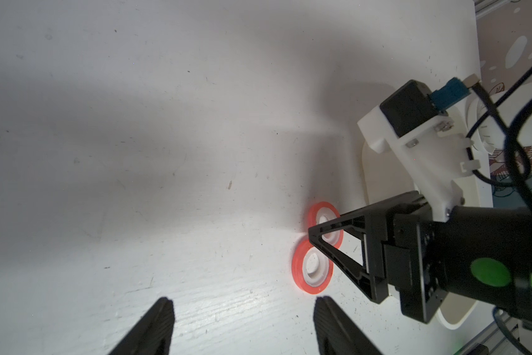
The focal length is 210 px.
* **sideways move to the gripped red roll at (324,213):** Right by 0.090 m.
* **the loose red roll at (311,267) left-right relation to gripper:** Right.
* **depth at the gripped red roll at (324,213):** 0.242 m.
